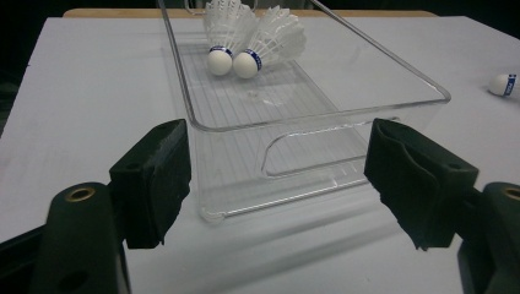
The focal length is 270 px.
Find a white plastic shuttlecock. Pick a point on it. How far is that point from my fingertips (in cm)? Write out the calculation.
Where the fingertips would meet: pixel (283, 151), depth ≈ 11.2 cm
White plastic shuttlecock: pixel (276, 43), depth ≈ 27.7 cm
Ahead = object depth - fingertip depth = 27.7 - 11.2 = 16.5 cm
Right of the fingertips ≈ 0.7 cm
Down from the fingertips ≈ -11.0 cm
Total distance = √(ahead² + right² + down²) = √(16.5² + 0.7² + (-11.0)²) = 19.8 cm
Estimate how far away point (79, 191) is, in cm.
7.1
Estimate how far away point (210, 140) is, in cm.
11.3
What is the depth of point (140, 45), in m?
0.318
